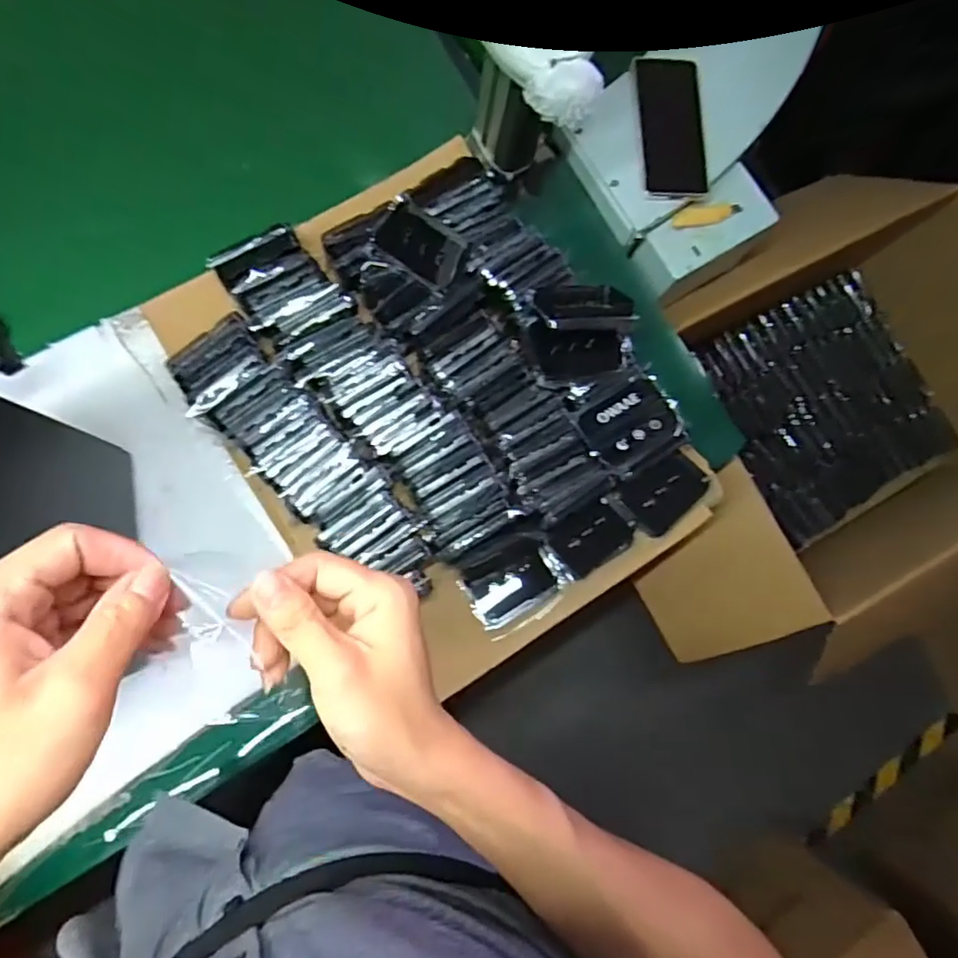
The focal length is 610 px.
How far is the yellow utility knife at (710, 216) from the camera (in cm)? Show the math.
Edges: (671, 219), (740, 209)
Real span across the line of sight: about 7.9 cm
Span in the image = sqrt((740 - 671)^2 + (219 - 209)^2) = 70 px
Depth = focal length * real span / span in the image = 610 * 7.9 / 70 = 68.8 cm
